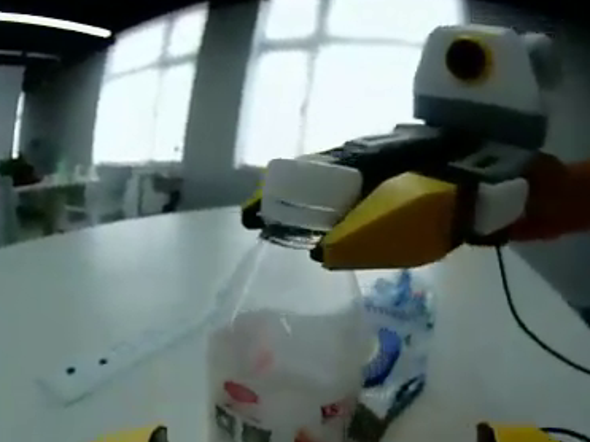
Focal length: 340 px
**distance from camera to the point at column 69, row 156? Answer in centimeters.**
398.3 centimeters

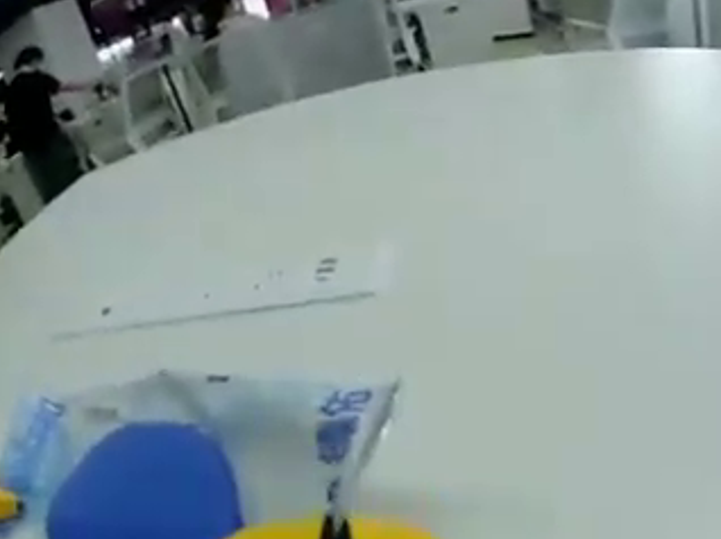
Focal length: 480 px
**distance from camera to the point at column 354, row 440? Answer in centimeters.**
12.9 centimeters

